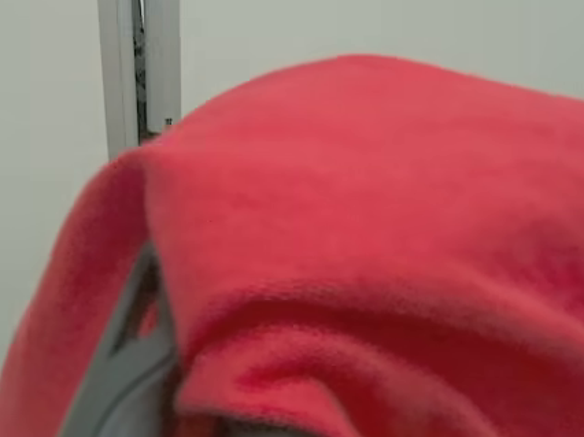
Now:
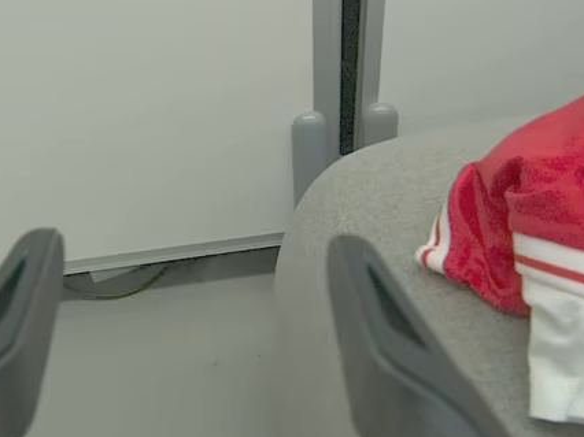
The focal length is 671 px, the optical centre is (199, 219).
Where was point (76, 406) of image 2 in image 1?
out of view
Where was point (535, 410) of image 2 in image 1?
out of view
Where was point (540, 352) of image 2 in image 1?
out of view
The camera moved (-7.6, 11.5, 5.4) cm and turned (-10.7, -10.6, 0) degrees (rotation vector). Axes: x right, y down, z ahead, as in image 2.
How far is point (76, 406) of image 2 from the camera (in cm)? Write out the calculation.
Match in image 1: out of view, so can't triangulate
Estimated depth ≈ 75.3 cm
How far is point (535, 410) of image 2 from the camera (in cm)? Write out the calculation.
Match in image 1: out of view, so can't triangulate
Estimated depth ≈ 25.5 cm
